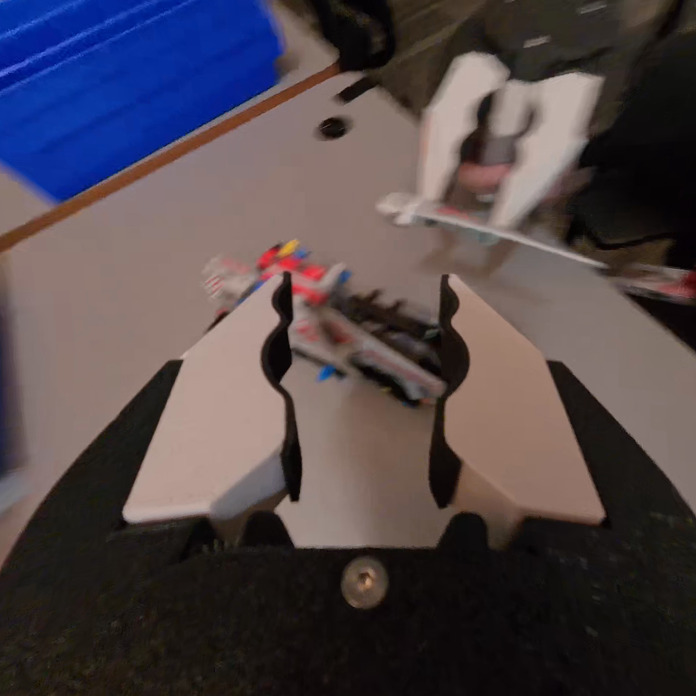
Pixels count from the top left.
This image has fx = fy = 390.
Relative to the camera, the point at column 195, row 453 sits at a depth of 7.4 cm.
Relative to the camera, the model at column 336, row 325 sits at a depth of 18.6 cm.
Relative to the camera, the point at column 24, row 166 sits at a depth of 35.6 cm.
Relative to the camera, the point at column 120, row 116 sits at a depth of 36.2 cm.
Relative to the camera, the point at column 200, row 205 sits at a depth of 35.8 cm.
